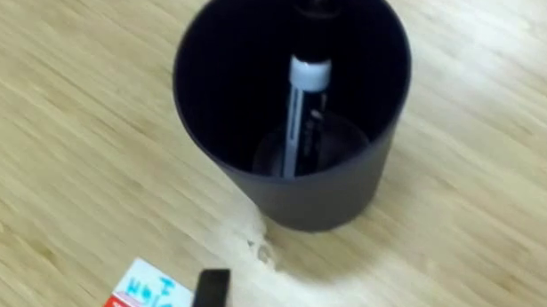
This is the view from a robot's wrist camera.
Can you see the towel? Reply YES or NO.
NO
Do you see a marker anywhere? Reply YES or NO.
YES
